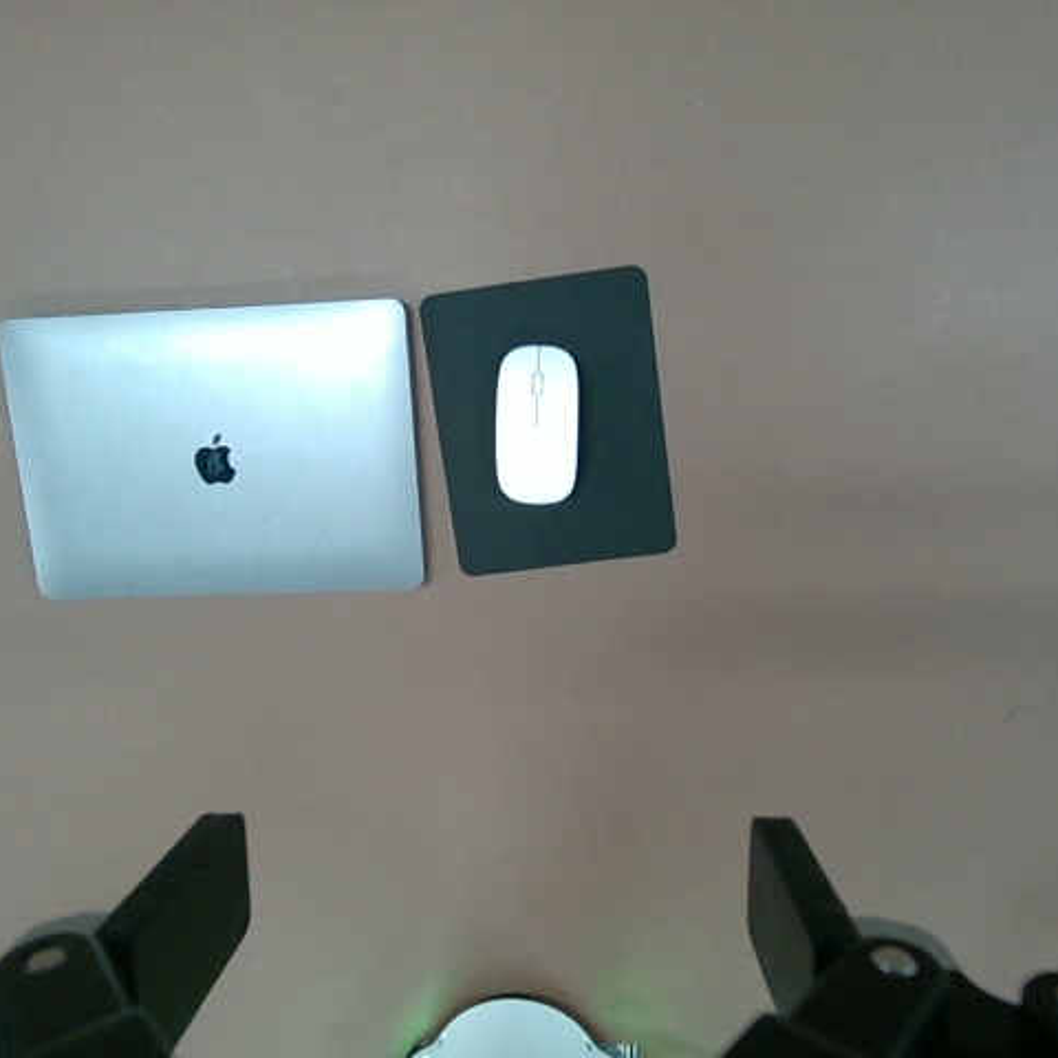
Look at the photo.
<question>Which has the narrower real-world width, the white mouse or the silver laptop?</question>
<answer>The white mouse.</answer>
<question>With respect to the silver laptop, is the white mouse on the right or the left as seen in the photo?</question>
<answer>Right.</answer>
